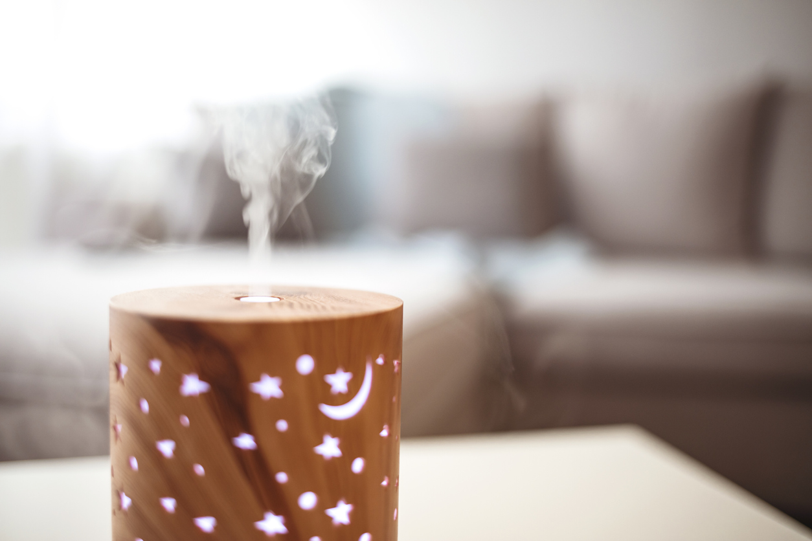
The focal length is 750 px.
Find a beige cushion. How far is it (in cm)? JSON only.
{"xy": [660, 168], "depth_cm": 177.8}
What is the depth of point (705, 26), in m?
2.452
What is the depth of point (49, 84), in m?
2.463
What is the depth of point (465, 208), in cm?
179.7
